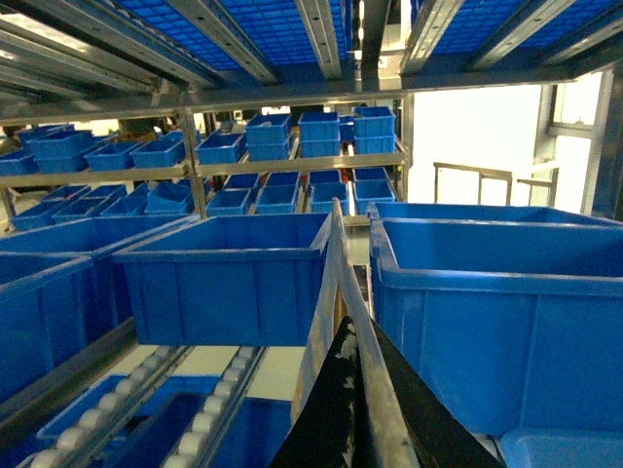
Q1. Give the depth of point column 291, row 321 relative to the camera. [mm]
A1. 645

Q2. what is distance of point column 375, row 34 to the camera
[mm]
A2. 784

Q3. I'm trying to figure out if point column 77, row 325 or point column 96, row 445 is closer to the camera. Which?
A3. point column 96, row 445

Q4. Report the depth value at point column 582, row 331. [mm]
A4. 363

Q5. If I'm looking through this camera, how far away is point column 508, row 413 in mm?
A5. 391

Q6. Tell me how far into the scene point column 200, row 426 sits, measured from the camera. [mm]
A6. 465

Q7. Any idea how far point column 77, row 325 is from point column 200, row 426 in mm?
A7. 296

